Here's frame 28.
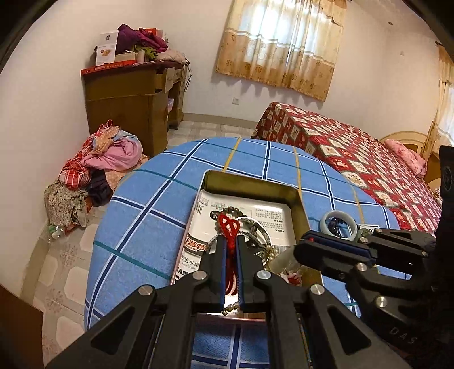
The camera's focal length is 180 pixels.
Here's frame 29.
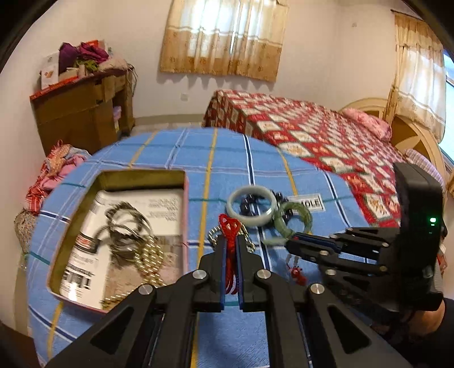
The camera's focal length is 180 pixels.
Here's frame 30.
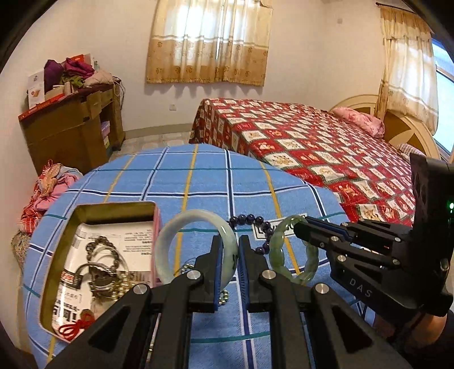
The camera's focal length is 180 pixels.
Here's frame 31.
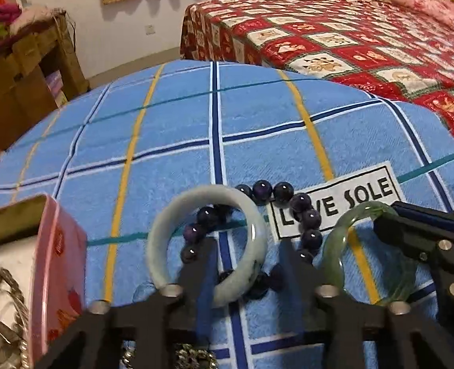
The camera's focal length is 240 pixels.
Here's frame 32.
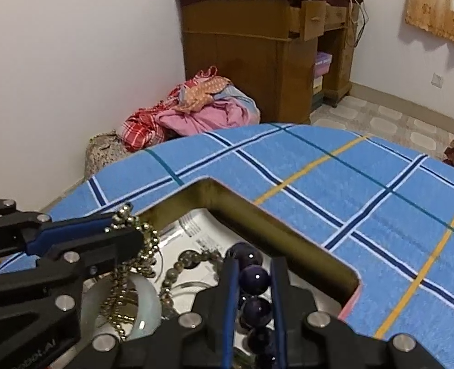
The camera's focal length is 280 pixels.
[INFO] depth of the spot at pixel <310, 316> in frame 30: 58 mm
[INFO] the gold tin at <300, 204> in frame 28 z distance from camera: 247 mm
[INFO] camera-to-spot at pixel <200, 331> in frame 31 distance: 68 mm
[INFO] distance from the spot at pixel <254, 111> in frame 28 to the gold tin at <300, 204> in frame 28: 2182 mm
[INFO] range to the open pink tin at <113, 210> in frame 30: 219 mm
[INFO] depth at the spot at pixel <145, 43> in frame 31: 1769 mm
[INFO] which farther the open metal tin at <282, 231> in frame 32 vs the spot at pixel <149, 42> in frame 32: the spot at pixel <149, 42> in frame 32
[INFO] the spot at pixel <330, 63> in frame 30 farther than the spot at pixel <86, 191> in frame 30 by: 1416 mm
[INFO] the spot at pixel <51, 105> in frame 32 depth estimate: 905 mm
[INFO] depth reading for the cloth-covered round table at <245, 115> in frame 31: 215 mm
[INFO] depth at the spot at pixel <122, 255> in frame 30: 198 mm
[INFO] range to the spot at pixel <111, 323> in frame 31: 64 mm
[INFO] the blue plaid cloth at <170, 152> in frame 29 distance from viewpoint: 345 mm
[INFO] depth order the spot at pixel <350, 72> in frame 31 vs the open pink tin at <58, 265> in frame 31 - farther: the spot at pixel <350, 72> in frame 31
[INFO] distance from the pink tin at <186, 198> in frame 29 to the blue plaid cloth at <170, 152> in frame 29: 179 mm
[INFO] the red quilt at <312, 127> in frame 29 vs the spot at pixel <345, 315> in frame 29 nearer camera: the spot at pixel <345, 315> in frame 29
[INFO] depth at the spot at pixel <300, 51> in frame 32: 1078 mm
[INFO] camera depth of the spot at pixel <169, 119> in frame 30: 1996 mm
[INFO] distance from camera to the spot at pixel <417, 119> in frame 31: 155 mm
